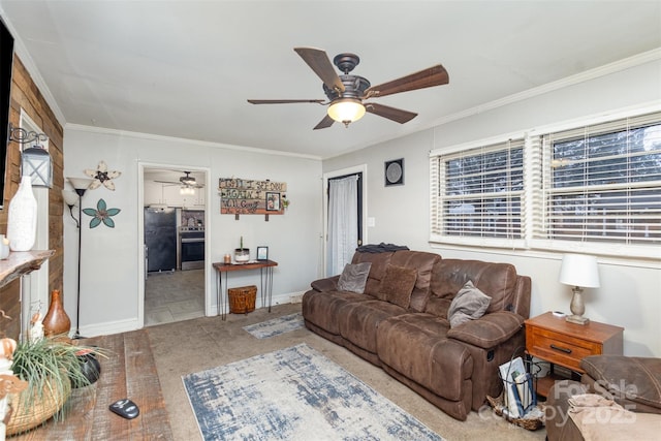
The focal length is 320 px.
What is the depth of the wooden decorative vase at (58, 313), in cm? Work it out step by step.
Endpoints: (51, 291), (60, 335)
Real size ≈ 20.8 cm
Size in the image = sqrt((60 - 51)^2 + (335 - 291)^2) = 45 px
Depth = focal length * real size / size in the image = 320 * 20.8 / 45 = 147.9 cm
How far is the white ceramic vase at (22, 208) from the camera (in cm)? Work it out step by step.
Endpoints: (25, 175), (20, 251)
Real size ≈ 33.9 cm
Size in the image = sqrt((25 - 20)^2 + (251 - 175)^2) = 76 px
Depth = focal length * real size / size in the image = 320 * 33.9 / 76 = 142.7 cm
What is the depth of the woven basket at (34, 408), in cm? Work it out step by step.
Endpoints: (6, 425), (70, 382)
Real size ≈ 24.7 cm
Size in the image = sqrt((70 - 6)^2 + (425 - 382)^2) = 77 px
Depth = focal length * real size / size in the image = 320 * 24.7 / 77 = 102.6 cm
